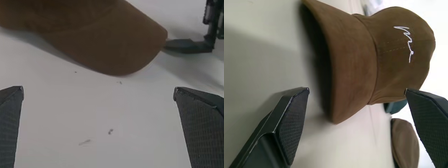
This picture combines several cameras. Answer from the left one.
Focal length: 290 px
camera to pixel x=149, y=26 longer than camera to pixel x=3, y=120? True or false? true
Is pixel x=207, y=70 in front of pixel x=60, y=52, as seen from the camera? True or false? false
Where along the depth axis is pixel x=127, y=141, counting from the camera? ~284 mm
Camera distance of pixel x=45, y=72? ~310 mm
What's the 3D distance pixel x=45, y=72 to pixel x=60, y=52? ~39 mm
